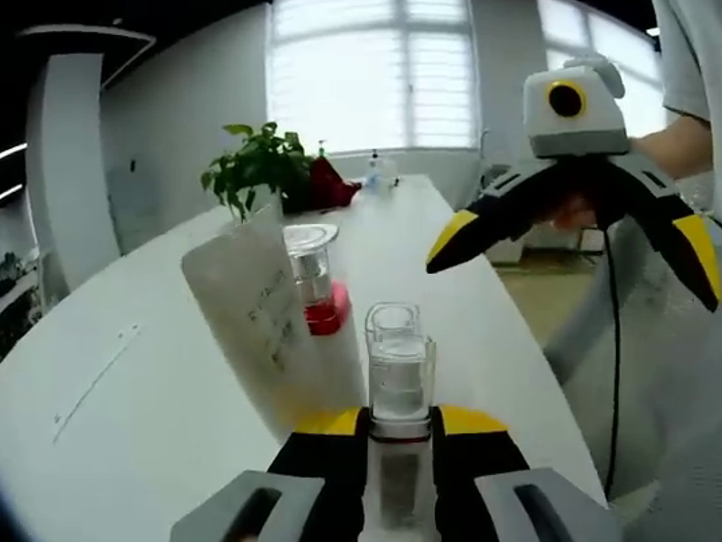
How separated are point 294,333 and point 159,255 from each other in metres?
0.89

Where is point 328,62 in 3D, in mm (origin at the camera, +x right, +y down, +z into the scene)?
(-328, -1777, 1951)

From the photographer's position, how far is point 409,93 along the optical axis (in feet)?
6.62

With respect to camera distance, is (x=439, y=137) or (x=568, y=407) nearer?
(x=568, y=407)

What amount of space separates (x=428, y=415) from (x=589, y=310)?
0.761 ft

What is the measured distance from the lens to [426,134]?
216.1cm

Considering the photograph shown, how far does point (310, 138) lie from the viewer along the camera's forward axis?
2267mm

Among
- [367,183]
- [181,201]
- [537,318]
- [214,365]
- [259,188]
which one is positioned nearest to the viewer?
[214,365]

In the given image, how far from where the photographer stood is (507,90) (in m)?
1.82

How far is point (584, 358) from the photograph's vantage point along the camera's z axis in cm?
20.9

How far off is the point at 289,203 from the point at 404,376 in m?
0.97

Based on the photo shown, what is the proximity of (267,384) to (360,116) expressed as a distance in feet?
8.06

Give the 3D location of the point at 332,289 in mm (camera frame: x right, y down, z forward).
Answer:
(-16, 10, 155)

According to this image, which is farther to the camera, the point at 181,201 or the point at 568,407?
the point at 181,201

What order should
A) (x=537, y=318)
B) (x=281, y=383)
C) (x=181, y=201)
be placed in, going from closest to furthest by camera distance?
1. (x=281, y=383)
2. (x=537, y=318)
3. (x=181, y=201)

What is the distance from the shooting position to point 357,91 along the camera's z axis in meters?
2.06

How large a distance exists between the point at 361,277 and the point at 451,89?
226.0cm

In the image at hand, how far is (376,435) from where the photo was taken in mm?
100

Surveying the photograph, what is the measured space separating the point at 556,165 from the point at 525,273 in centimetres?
235.1

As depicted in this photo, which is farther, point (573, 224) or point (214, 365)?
point (214, 365)

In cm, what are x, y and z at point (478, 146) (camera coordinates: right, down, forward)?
(96.4, -105.7, 209.1)

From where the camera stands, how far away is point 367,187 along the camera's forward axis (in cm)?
126.6

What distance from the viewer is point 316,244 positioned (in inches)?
5.22
